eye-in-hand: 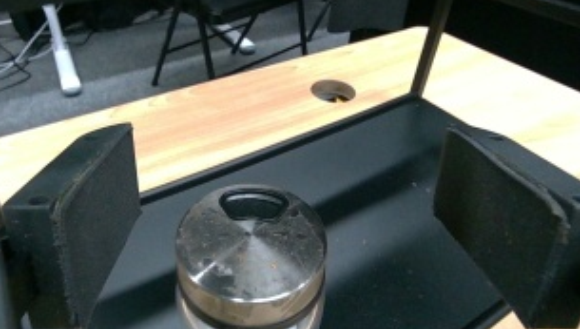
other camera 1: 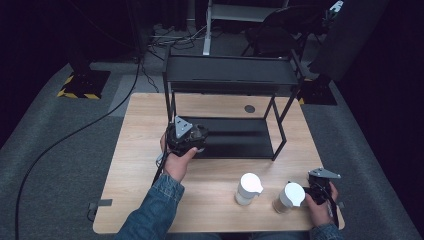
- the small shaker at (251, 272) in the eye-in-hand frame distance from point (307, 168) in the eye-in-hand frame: 21 cm
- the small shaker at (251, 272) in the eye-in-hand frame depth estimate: 13 cm
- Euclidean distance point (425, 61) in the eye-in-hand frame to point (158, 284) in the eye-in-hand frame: 32 cm
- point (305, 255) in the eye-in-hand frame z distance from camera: 14 cm
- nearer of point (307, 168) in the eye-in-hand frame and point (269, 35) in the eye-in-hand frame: Point (307, 168) in the eye-in-hand frame
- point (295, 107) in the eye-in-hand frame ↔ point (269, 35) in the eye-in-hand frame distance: 168 cm
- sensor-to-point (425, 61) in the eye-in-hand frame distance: 41 cm
